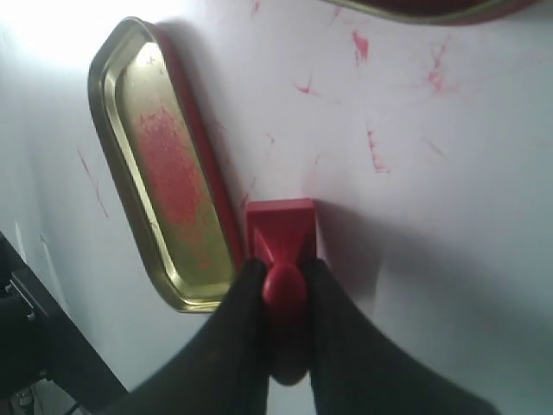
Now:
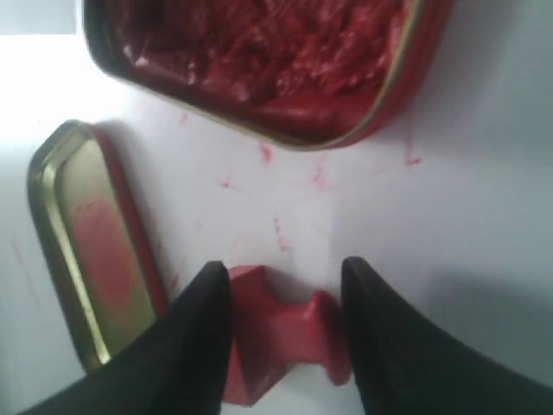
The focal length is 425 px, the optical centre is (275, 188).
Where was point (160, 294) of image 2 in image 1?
[228, 214]
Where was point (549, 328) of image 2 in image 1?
out of view
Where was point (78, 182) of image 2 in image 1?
[139, 91]
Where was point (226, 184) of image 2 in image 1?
[307, 90]
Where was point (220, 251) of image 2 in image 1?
[297, 170]
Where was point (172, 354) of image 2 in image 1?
on the gripper
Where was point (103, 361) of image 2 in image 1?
[171, 277]
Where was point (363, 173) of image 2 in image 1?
[505, 68]
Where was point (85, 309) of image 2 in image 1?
[151, 223]
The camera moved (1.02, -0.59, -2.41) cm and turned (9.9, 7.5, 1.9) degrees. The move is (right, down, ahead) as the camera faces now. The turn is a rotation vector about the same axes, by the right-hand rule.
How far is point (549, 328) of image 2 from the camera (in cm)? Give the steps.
Same point in image 1: out of view, so can't triangulate
Depth by eye ~ 10.1 cm
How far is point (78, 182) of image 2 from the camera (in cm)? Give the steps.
Same point in image 1: (139, 91)
Lens distortion: small
Without the rotation = (139, 91) rotated by (-9.9, -7.5, -1.9) degrees = (77, 169)
Shift in y = 169 - 182 = -13 px
Pixels from centre = 169 - 188 = -19 px
Depth = (focal length * move down - pixels from centre * move ahead) / shift = (425 * (-0.59) - (-19) * (-2.41)) / (-13) = (-250.75 - 45.79) / (-13) = -296.54 / (-13) = 22.8 cm
